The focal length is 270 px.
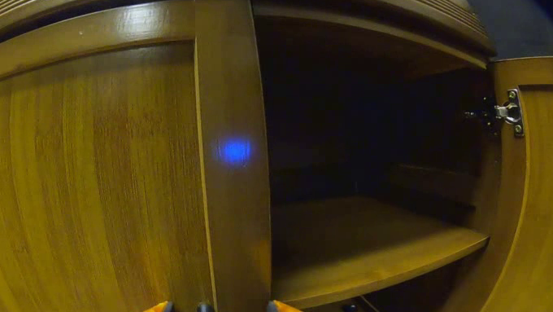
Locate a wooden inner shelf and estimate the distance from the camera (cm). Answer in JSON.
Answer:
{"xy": [367, 248], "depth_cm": 21.8}

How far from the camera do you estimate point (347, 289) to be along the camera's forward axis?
0.151 m

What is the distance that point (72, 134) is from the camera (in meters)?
0.104

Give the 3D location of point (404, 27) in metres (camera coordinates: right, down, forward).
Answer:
(0.105, -0.115, 0.162)

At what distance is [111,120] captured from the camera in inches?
4.36

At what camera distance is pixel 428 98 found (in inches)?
11.81

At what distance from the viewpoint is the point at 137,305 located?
11.4 centimetres

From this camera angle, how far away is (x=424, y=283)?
12.18 inches

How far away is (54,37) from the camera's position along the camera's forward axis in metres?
0.094

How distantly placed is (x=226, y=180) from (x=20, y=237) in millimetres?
137

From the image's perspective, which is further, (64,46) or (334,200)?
(334,200)

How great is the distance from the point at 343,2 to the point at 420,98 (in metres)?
0.231

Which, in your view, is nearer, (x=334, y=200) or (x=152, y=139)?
(x=152, y=139)

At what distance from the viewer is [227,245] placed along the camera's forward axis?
0.416 feet

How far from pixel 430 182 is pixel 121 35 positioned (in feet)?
1.196

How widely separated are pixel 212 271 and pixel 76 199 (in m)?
0.088

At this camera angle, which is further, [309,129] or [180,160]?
[309,129]

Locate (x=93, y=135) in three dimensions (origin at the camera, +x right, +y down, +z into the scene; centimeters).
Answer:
(-9.1, -1.5, 10.8)
